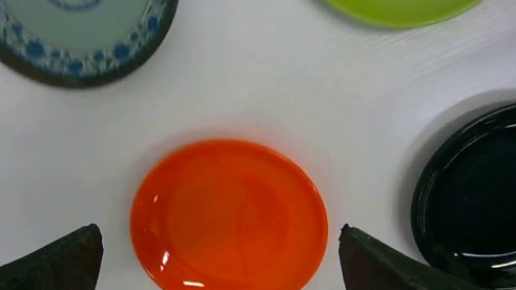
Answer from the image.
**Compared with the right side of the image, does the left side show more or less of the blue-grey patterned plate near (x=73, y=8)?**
More.

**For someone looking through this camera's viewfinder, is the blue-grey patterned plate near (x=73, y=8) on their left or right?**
Left.

